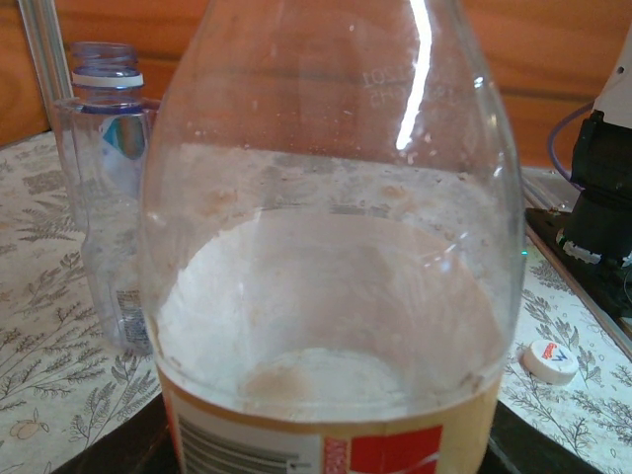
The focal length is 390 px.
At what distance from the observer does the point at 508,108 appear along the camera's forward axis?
0.642m

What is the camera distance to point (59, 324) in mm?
268

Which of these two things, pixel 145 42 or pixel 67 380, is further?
pixel 145 42

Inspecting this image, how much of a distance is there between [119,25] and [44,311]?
1.738 ft

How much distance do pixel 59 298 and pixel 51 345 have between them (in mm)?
50

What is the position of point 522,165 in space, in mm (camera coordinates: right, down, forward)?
(372, -128, 691)

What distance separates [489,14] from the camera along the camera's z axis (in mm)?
577

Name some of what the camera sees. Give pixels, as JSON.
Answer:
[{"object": "labelled bottle", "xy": [327, 296]}]

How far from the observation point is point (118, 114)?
0.182m

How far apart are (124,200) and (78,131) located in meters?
0.039

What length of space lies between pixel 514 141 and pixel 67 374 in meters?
0.655

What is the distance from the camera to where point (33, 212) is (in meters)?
0.395

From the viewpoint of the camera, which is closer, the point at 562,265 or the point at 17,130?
the point at 562,265

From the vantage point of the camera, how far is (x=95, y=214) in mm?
200

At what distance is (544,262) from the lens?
40.5cm

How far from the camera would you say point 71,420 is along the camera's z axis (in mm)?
208

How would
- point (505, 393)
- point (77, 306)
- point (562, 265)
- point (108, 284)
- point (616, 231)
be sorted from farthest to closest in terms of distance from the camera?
point (562, 265) > point (616, 231) > point (77, 306) > point (505, 393) > point (108, 284)

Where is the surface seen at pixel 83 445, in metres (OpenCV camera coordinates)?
(-0.121, 0.108, 0.197)
